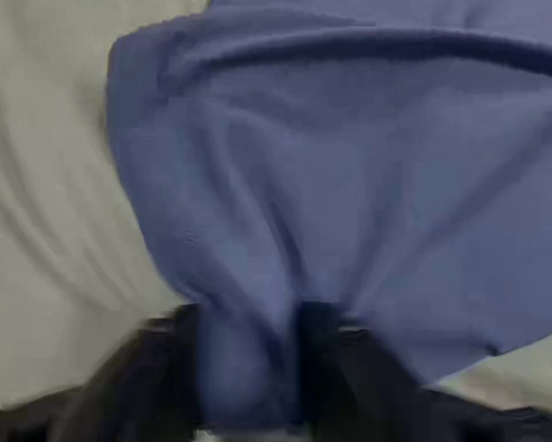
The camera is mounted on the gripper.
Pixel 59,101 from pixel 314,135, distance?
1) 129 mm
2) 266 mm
1
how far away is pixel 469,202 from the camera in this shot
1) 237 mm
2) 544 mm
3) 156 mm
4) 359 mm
3
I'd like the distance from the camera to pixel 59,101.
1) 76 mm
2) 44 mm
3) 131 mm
3
